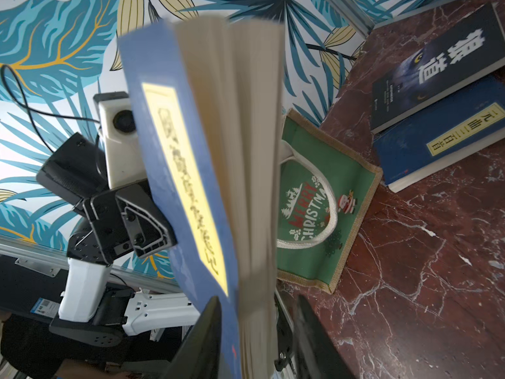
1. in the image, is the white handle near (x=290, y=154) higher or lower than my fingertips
higher
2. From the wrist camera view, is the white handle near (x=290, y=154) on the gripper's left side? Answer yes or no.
no
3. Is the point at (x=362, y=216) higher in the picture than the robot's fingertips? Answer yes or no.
yes
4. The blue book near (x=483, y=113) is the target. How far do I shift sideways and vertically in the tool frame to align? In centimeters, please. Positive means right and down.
32.6, -2.7
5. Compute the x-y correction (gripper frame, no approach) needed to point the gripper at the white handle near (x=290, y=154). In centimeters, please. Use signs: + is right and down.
5.2, 3.2
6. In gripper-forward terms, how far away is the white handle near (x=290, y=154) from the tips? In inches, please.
10.4
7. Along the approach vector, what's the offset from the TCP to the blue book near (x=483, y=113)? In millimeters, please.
262
